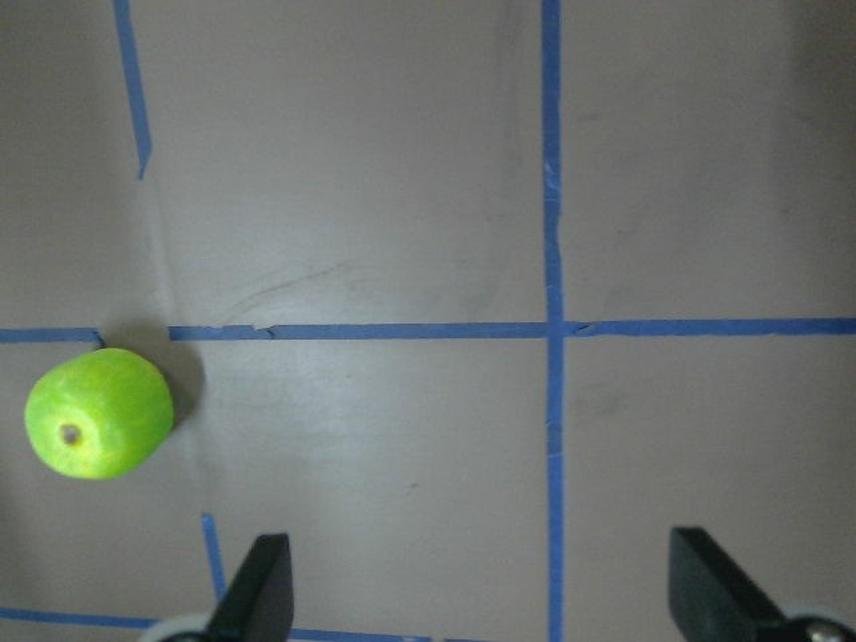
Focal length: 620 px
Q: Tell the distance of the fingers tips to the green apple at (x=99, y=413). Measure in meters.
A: about 0.285 m
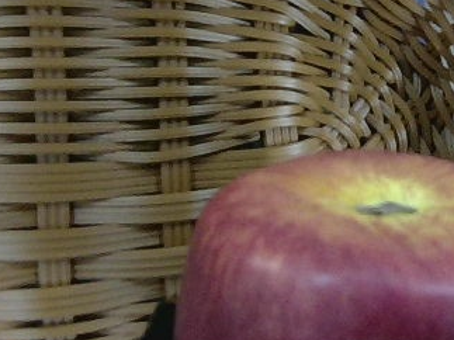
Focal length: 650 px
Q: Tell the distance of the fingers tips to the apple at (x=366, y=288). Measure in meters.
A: about 0.032 m
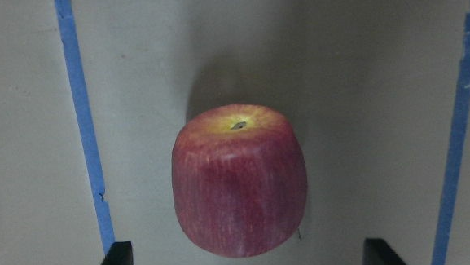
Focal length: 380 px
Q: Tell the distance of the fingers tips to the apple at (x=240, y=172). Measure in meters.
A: about 0.035 m
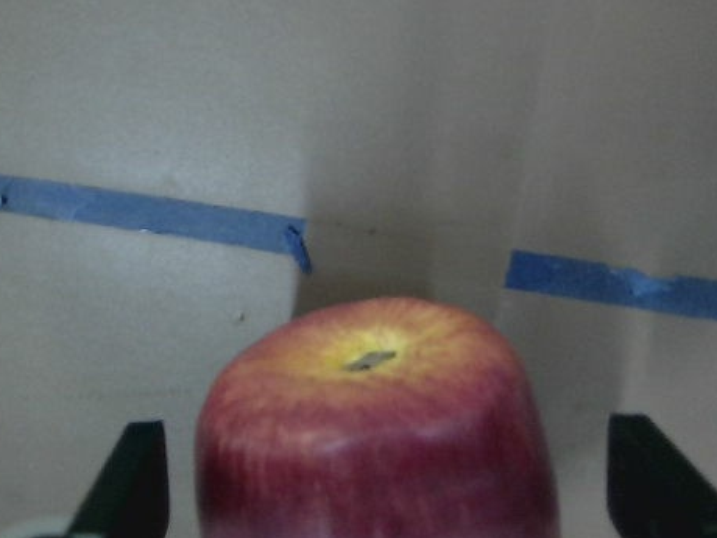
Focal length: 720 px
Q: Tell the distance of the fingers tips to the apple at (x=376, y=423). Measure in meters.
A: about 0.039 m
